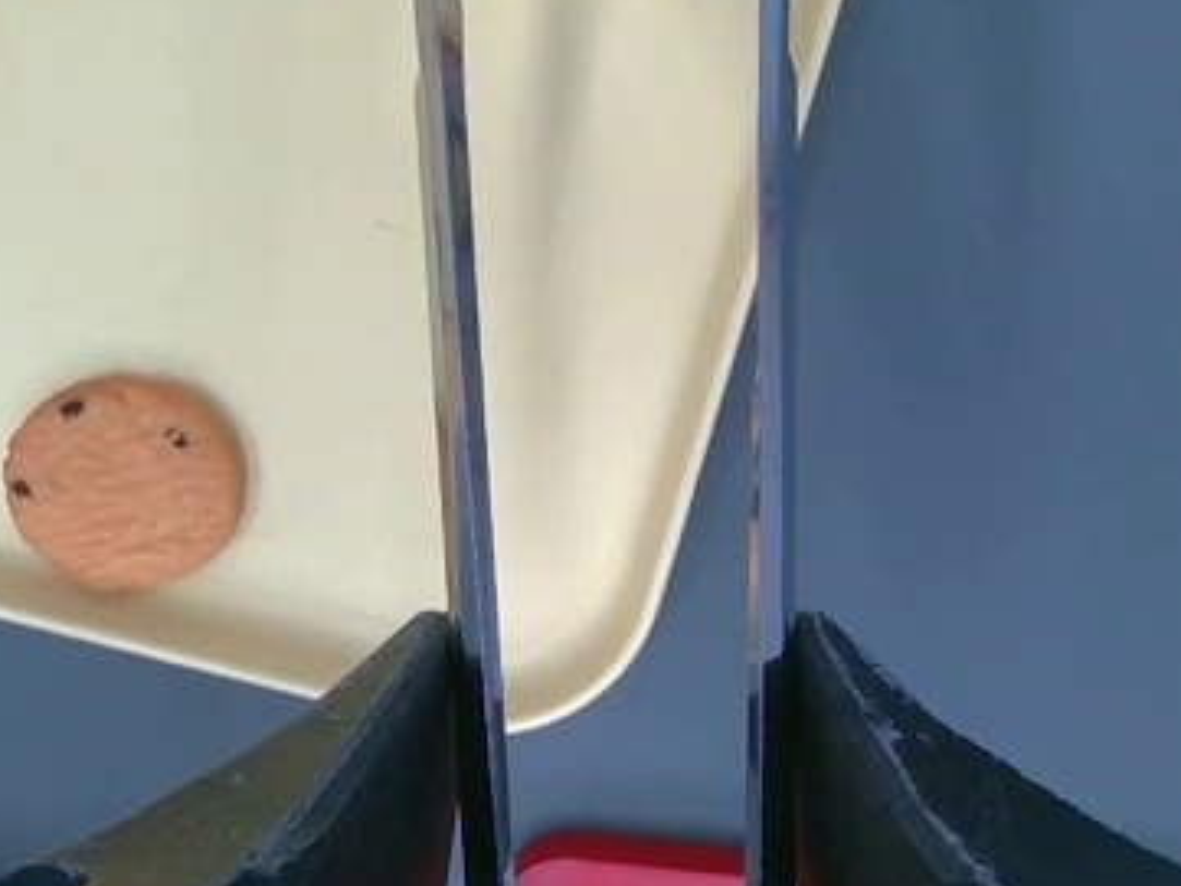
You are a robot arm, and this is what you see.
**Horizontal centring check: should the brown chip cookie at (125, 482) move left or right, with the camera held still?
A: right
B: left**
A

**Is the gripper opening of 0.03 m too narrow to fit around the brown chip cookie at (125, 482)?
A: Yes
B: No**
A

